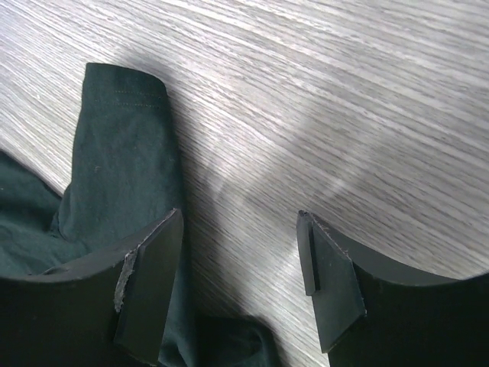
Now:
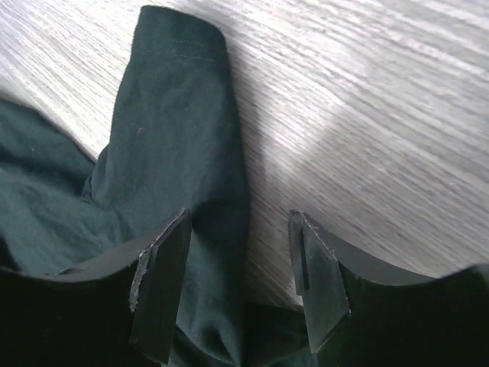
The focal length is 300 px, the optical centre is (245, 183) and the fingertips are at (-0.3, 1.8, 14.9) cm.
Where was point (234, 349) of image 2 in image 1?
[190, 361]
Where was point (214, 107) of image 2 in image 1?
[156, 145]
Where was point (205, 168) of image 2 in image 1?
[154, 199]
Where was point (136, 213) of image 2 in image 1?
[100, 243]
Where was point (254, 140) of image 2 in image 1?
[197, 172]
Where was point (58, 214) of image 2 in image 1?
[30, 249]
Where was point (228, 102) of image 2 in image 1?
[167, 140]
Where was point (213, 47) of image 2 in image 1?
[151, 95]
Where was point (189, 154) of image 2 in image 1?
[141, 189]
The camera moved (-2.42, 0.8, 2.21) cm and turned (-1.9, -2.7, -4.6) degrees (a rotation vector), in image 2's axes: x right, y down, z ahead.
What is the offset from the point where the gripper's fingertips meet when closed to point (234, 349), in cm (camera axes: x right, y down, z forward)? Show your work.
Match in image 1: (190, 361)
Lens distortion: small
Without the rotation = (190, 361) rotated by (1.9, 2.7, 4.6) degrees = (192, 342)
Shift in x = 192 − 234 = -42 px
Pixels from centre = 192 − 245 = -53 px
Depth = (focal length × move right − pixels from centre × move ahead) ÷ shift = (300 × (-2.42) − (-53) × 2.21) ÷ (-42) = (-726 − (-117.13)) ÷ (-42) = -608.87 ÷ (-42) = 14.5 cm
Right of the camera = (x − centre x) × depth ÷ focal length = (234 − 245) × 14.5 ÷ 300 = -0.5 cm
Down from the camera = (y − centre y) × depth ÷ focal length = (349 − 183) × 14.5 ÷ 300 = 8.0 cm
From the fingertips = (right, down, depth) − fingertips = (-0.5, 8.0, 14.5) − (-0.3, 1.8, 14.9) = (-0.2, 6.2, -0.4) cm
Would closing now pinch that exact spot? no
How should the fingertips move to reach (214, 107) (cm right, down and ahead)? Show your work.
Match in image 1: (156, 145)
Lens distortion: small
Without the rotation = (156, 145) rotated by (1.9, 2.7, 4.6) degrees = (174, 129)
Shift in x = 174 − 214 = -40 px
Pixels from centre = 174 − 245 = -71 px
Depth = (focal length × move right − pixels from centre × move ahead) ÷ shift = (300 × (-2.42) − (-71) × 2.21) ÷ (-40) = (-726 − (-156.91)) ÷ (-40) = -569.09 ÷ (-40) = 14.2 cm
Right of the camera = (x − centre x) × depth ÷ focal length = (214 − 245) × 14.2 ÷ 300 = -1.5 cm
Down from the camera = (y − centre y) × depth ÷ focal length = (107 − 183) × 14.2 ÷ 300 = -3.6 cm
From the fingertips = (right, down, depth) − fingertips = (-1.5, -3.6, 14.2) − (-0.3, 1.8, 14.9) = (-1.2, -5.4, -0.7) cm
Would closing now pinch that exact spot? no
